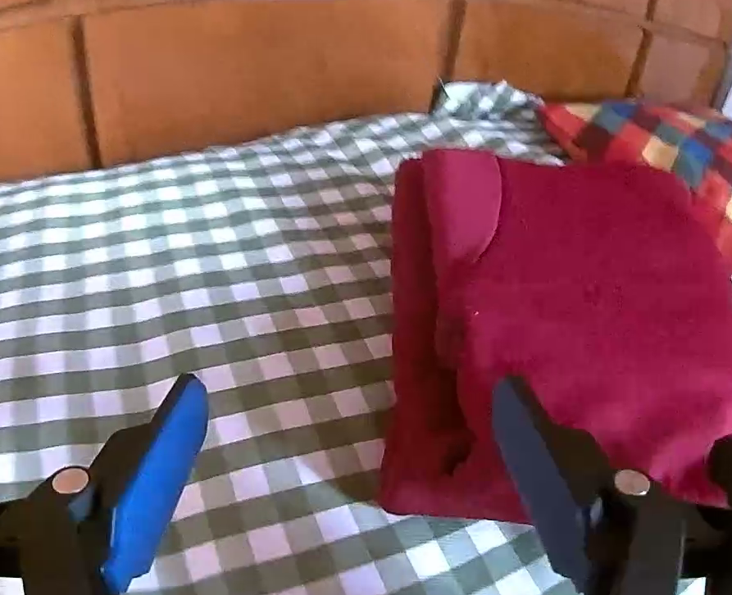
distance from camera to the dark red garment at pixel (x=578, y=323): 20.2 centimetres.
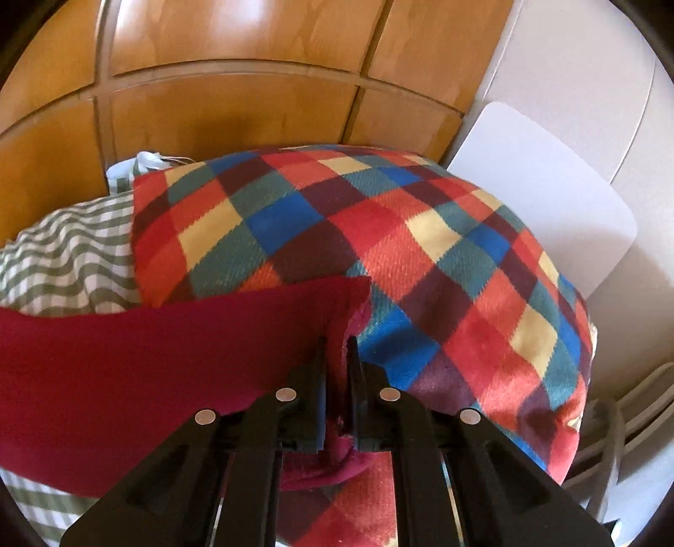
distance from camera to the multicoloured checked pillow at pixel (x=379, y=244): 16.2 centimetres.
